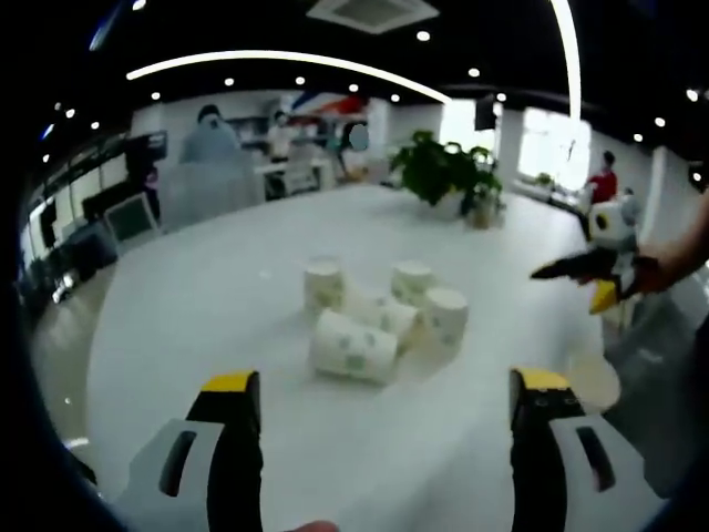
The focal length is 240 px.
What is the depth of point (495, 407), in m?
0.211
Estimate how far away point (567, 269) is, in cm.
27.5
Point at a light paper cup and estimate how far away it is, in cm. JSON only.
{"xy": [444, 309], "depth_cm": 23.9}
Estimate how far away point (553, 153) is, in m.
3.365
